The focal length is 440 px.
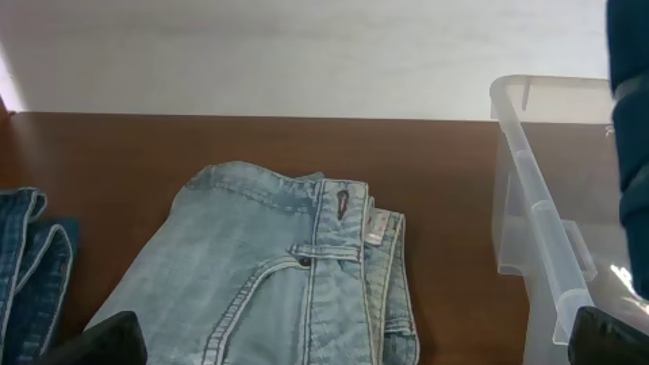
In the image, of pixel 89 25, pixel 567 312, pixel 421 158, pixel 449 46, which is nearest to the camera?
pixel 567 312

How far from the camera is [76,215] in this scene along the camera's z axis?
452 millimetres

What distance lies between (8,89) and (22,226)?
46.9 cm

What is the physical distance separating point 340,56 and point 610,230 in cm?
38.6

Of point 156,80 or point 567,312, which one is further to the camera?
point 156,80

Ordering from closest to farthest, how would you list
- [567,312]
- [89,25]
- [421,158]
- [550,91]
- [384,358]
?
[567,312] < [384,358] < [550,91] < [421,158] < [89,25]

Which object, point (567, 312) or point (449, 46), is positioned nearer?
point (567, 312)

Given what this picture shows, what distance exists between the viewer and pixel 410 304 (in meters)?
0.301

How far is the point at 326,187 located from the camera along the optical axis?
37.2 cm

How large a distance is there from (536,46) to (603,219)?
0.890 ft

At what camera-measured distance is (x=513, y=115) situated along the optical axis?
280 millimetres

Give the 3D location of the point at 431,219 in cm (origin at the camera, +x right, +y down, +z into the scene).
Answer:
(10.3, 3.6, 41.4)

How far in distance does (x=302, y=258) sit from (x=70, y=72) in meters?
0.536

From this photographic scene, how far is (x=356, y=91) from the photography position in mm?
615

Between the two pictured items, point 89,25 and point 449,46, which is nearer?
point 449,46

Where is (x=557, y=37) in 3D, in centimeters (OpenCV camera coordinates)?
(30.0, -18.7, 53.7)

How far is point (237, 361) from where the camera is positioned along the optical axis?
24.3 centimetres

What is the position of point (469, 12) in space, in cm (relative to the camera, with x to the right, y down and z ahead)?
(18.4, -21.5, 53.9)

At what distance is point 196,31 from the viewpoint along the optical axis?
0.605m

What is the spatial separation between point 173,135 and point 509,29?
46.3 cm

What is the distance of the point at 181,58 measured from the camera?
62.9 cm

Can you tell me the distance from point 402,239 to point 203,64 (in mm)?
416

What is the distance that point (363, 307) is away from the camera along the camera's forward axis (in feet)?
0.910
